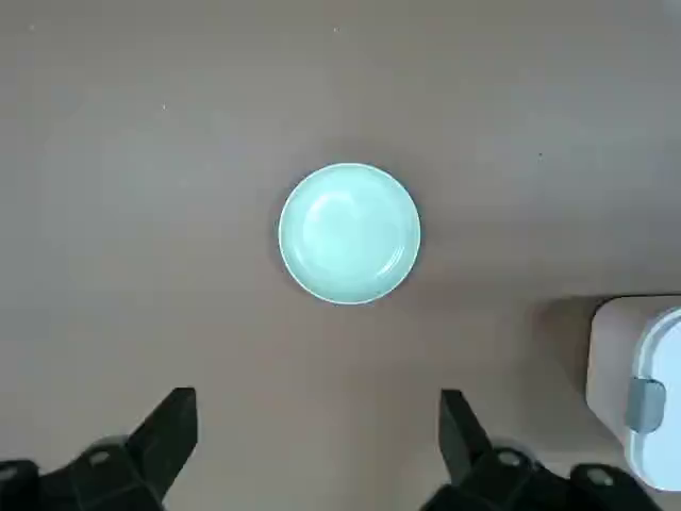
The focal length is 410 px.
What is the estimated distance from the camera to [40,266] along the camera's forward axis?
0.61 meters

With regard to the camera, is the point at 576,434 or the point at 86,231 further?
the point at 576,434

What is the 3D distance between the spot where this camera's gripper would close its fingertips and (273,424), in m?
0.54

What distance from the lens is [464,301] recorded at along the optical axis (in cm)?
61.8

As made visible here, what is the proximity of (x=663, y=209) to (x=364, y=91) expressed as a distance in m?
0.47

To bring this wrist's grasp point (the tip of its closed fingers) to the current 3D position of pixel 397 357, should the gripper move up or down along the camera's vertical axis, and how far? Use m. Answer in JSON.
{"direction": "down", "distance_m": 0.095}

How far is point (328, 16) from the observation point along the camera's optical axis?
0.56 metres

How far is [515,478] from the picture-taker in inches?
3.49

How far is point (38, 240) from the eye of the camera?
1.970 feet

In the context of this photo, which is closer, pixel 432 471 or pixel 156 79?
pixel 156 79

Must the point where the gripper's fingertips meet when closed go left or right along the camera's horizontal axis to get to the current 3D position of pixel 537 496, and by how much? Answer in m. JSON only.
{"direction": "right", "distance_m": 0.051}

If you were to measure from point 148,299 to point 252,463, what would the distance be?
1.004ft

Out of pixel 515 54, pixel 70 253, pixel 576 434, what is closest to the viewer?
pixel 515 54

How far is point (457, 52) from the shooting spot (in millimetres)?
566

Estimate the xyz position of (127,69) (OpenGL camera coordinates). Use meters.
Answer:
(-0.298, 0.265, -0.566)

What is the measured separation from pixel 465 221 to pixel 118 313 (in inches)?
21.02

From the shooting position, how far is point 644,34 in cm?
56.4

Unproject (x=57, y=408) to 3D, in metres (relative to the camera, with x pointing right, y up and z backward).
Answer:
(-0.445, -0.230, -0.640)

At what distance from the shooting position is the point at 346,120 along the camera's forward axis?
1.897 feet

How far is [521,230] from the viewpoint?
1.979 feet

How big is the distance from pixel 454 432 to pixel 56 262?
2.195 feet

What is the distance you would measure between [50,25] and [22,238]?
30.0cm

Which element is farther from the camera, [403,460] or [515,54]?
[403,460]

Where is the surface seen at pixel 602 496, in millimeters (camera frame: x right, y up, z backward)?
(53, -48, -83)

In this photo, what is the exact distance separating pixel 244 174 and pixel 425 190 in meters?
0.26

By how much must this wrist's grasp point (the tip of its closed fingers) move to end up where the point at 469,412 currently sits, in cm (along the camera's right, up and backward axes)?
(4.5, 0.7, 3.8)

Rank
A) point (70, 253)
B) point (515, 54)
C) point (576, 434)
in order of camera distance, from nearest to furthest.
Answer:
point (515, 54) → point (70, 253) → point (576, 434)
